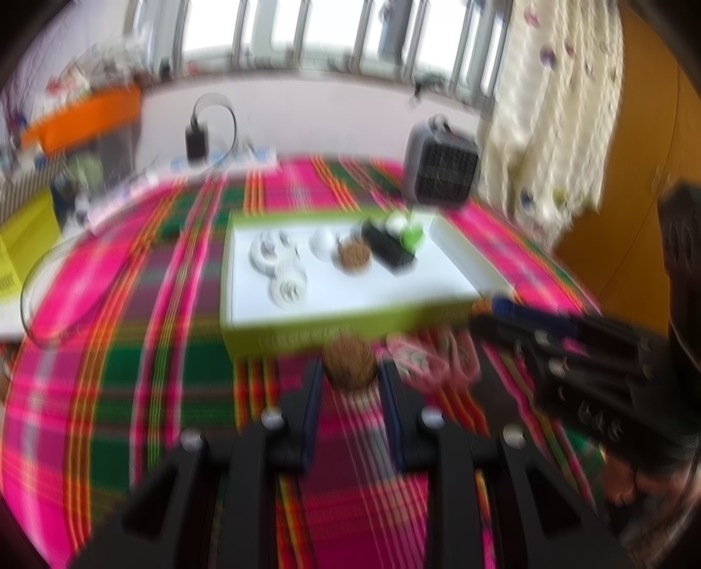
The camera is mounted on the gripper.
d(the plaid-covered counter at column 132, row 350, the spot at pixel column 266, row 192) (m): 0.289
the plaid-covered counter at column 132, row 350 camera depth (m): 0.153
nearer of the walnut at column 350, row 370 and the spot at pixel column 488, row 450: spot at pixel column 488, row 450
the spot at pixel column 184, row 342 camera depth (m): 0.169
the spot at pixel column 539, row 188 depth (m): 0.626
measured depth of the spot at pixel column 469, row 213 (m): 0.431
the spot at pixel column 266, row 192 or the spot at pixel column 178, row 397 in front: spot at pixel column 178, row 397
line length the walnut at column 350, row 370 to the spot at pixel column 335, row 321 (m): 0.059
